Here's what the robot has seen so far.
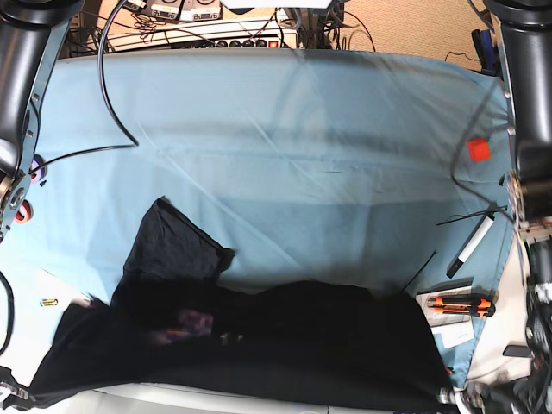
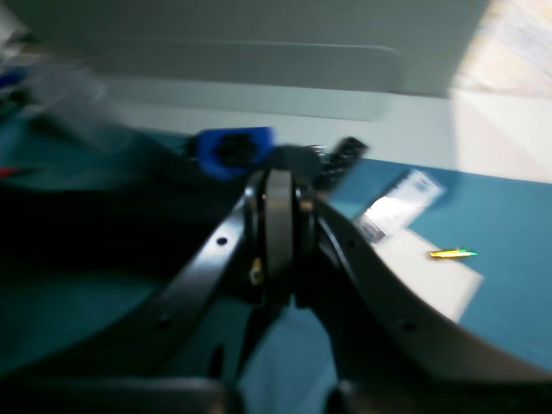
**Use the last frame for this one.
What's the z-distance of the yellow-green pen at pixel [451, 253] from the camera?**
17.3 inches.

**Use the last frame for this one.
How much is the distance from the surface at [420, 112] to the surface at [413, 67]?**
2.8 inches.

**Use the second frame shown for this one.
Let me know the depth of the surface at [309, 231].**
3.7 inches.

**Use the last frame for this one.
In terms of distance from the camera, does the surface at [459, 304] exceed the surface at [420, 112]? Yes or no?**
No.

